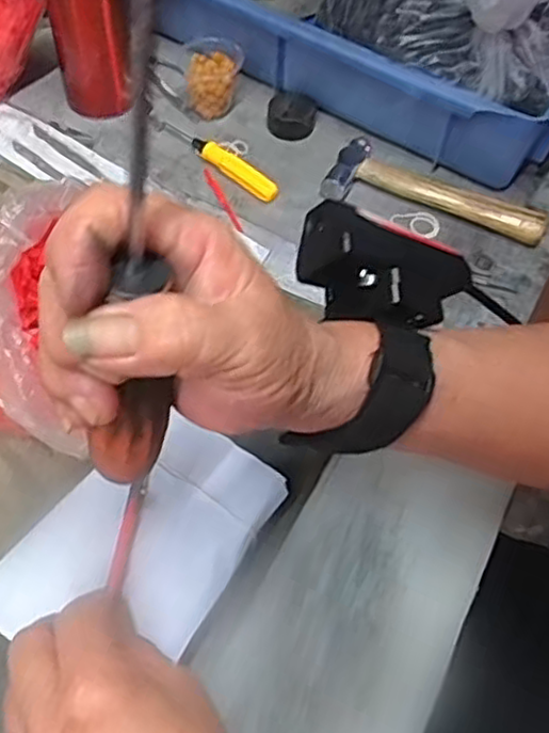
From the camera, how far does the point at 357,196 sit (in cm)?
52.4

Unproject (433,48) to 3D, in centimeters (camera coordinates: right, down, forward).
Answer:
(11.1, -22.5, 48.4)

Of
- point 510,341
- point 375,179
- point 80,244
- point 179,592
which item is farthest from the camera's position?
point 375,179

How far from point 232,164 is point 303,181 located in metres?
0.055

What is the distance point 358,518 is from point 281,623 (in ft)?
0.213

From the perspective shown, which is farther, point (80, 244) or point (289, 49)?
point (289, 49)

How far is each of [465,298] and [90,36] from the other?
0.333 metres

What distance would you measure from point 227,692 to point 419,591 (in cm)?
10.4

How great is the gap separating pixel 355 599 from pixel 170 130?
37.5 centimetres

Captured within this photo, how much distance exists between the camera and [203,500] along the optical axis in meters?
0.359

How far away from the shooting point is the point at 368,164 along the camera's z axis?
0.529m

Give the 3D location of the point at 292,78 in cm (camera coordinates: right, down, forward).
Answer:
(1.4, -23.8, 56.0)

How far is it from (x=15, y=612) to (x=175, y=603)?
7.2cm

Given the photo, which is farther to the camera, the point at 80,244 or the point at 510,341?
the point at 510,341

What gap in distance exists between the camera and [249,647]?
1.189 feet

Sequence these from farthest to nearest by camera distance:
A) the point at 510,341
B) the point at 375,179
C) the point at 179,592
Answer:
the point at 375,179 → the point at 179,592 → the point at 510,341

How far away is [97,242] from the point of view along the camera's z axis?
0.653 ft

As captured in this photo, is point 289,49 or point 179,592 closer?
point 179,592

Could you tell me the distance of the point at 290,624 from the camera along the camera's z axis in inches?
14.53

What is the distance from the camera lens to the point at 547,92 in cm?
48.6

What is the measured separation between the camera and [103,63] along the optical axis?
525 mm

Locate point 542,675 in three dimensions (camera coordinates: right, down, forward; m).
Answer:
(0.109, 0.124, 0.322)

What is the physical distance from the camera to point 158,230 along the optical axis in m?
0.213
